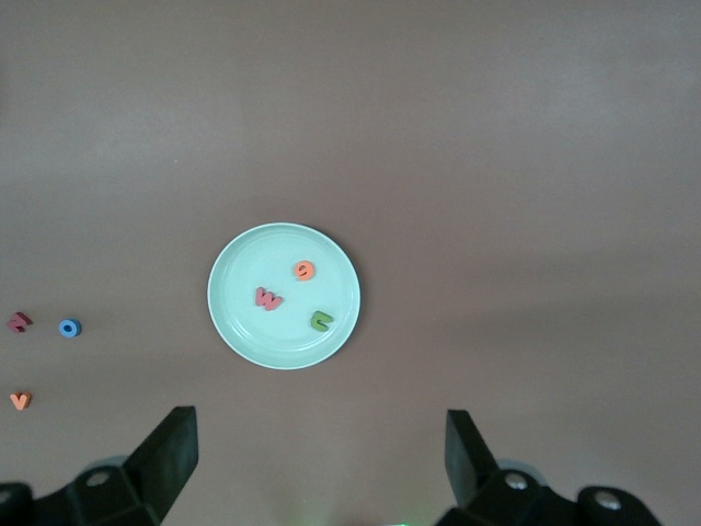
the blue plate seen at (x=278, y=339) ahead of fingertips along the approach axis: 0.41 metres.
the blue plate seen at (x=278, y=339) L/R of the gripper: Left.
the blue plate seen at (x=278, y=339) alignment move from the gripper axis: Left: 0.09 metres, down: 0.09 metres.
